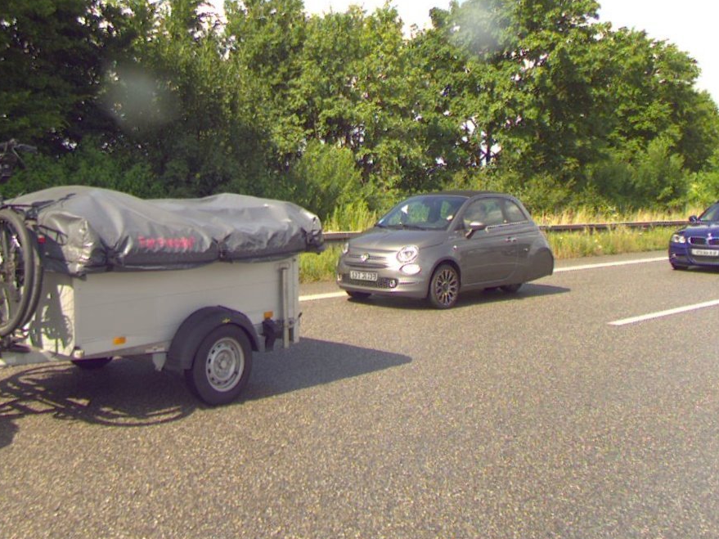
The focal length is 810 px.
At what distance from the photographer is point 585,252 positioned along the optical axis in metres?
20.7

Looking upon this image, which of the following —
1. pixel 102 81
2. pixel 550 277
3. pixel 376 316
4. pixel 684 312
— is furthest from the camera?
pixel 102 81

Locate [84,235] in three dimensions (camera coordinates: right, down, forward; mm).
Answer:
(-1732, -201, 4946)

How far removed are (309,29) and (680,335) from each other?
66.2ft

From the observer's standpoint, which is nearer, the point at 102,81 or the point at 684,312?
the point at 684,312

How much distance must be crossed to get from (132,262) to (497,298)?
7560 millimetres

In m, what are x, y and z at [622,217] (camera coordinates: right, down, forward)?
(7.17, -1.44, 24.03)

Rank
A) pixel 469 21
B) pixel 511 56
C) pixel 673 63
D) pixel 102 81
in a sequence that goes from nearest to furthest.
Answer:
pixel 102 81 < pixel 469 21 < pixel 511 56 < pixel 673 63

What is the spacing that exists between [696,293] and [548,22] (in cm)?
1503

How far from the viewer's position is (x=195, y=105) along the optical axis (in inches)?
660

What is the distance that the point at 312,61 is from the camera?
24.0m

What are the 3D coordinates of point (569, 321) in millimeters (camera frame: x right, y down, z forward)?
(2334, 551, 9838)

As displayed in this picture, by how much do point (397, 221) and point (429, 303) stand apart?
49.5 inches

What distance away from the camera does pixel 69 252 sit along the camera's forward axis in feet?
15.2

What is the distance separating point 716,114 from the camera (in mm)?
48107

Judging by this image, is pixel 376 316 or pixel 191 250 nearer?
pixel 191 250

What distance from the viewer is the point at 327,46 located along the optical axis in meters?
23.3

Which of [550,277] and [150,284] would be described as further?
[550,277]

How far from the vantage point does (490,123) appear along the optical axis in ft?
98.6

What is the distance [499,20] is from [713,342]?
19338 millimetres

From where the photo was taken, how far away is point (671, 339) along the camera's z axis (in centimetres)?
879

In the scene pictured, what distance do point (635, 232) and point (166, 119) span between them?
1354 centimetres

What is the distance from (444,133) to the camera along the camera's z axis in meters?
27.1
